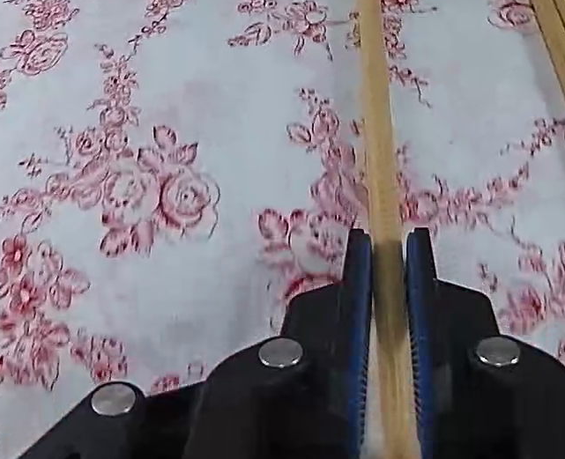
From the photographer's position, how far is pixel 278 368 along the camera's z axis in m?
0.082

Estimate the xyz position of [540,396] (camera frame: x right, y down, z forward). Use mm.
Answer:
(35, 25, 69)

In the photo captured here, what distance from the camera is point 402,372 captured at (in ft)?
0.391

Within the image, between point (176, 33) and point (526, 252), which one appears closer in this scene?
point (526, 252)

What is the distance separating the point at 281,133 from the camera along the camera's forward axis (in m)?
0.152

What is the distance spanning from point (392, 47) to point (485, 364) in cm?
11.6

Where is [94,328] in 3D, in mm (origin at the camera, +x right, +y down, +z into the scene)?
(-48, 26, 132)

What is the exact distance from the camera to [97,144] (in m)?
0.155

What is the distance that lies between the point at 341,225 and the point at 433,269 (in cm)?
3.8

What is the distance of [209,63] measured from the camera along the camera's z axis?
0.544ft

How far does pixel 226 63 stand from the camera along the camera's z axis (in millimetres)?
165

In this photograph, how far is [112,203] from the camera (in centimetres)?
14.7

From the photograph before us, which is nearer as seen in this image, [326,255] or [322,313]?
[322,313]

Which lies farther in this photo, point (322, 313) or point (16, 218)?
point (16, 218)

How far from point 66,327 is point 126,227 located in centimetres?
3.2

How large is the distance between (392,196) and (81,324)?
0.087m

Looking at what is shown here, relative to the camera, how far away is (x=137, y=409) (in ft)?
0.249

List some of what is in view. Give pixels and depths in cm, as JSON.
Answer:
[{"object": "chopstick", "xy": [375, 103], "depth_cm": 15.0}, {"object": "floral tablecloth", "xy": [56, 103], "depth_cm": 16.4}]
